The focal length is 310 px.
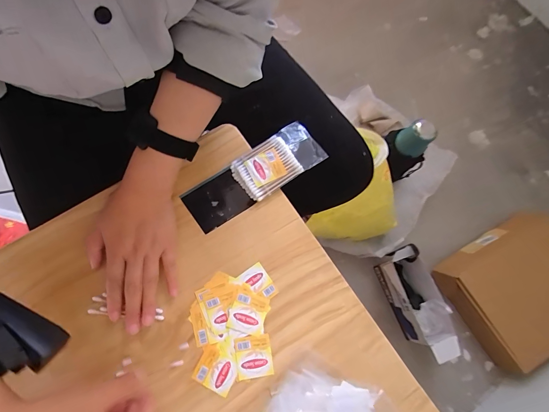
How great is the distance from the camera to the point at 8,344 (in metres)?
0.211

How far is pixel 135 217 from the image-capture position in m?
0.331

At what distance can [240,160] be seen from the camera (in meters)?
0.396

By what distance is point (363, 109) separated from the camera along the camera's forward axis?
1029mm

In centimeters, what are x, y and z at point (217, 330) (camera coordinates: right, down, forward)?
(-6.5, 14.0, 34.1)

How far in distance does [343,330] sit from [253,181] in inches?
8.10

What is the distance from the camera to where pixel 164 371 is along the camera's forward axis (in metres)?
0.322

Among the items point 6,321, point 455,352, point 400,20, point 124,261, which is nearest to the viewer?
point 6,321

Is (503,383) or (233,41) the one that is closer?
(233,41)

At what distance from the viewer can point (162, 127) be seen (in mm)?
318

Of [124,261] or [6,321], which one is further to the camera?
[124,261]

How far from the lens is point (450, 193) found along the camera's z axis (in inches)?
51.02

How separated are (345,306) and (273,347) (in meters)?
0.097

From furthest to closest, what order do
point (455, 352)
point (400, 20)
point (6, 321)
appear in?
point (400, 20), point (455, 352), point (6, 321)

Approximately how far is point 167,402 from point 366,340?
228 millimetres

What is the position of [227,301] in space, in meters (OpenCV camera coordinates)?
(-0.055, 0.110, 0.351)

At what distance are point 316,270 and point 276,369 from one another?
119 mm

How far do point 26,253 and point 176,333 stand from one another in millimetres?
198

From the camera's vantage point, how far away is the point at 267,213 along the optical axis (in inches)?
15.33

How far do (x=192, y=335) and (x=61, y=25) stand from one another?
311 mm

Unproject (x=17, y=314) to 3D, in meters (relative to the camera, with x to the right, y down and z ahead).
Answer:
(-0.209, 0.089, 0.231)

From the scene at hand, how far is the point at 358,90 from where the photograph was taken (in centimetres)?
101.8

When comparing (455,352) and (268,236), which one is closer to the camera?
(268,236)
